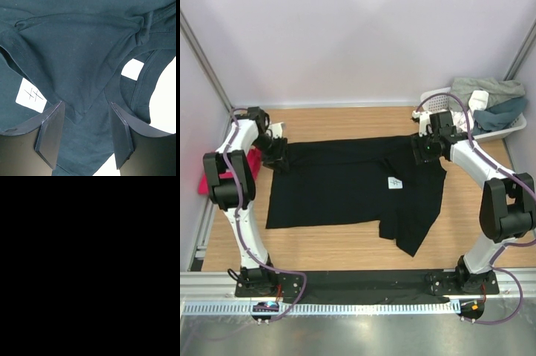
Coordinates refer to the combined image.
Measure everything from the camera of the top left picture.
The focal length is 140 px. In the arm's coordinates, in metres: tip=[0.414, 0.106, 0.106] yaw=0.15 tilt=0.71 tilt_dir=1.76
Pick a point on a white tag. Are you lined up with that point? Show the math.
White tag: at (31, 96)
Where the gripper would land if lowered straight down: (88, 89)
Offset right in the image ≈ -0.097 m
Offset up in the image ≈ -0.013 m
Image right, in the arm's axes = (cos(yaw), sin(yaw)) = (cos(0.15), sin(0.15)) = (0.989, 0.149)
Image up, in the arm's axes = (-sin(yaw), cos(yaw)) = (-0.149, 0.989)
Move = offset right × image right + offset up × image up = -0.097 × (0.989, 0.149) + (-0.013) × (-0.149, 0.989) = (-0.094, -0.027) m
Target = tip + move = (0.414, 0.106) + (-0.094, -0.027) = (0.320, 0.079) m
Distance to move = √((-0.094)² + (-0.027)²) = 0.098 m
Lined up (within 0.02 m)? 0.098 ≥ 0.02, so no
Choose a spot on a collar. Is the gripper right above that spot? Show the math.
Collar: at (143, 84)
Where the gripper would land if lowered straight down: (88, 89)
Offset right in the image ≈ 0.090 m
Offset up in the image ≈ 0.011 m
Image right, in the arm's axes = (cos(yaw), sin(yaw)) = (cos(0.15), sin(0.15)) = (0.989, 0.149)
Image up, in the arm's axes = (-sin(yaw), cos(yaw)) = (-0.149, 0.989)
Move = offset right × image right + offset up × image up = 0.090 × (0.989, 0.149) + 0.011 × (-0.149, 0.989) = (0.087, 0.024) m
Target = tip + move = (0.414, 0.106) + (0.087, 0.024) = (0.501, 0.130) m
Distance to move = √(0.087² + 0.024²) = 0.090 m
Lined up (within 0.02 m)? 0.090 ≥ 0.02, so no
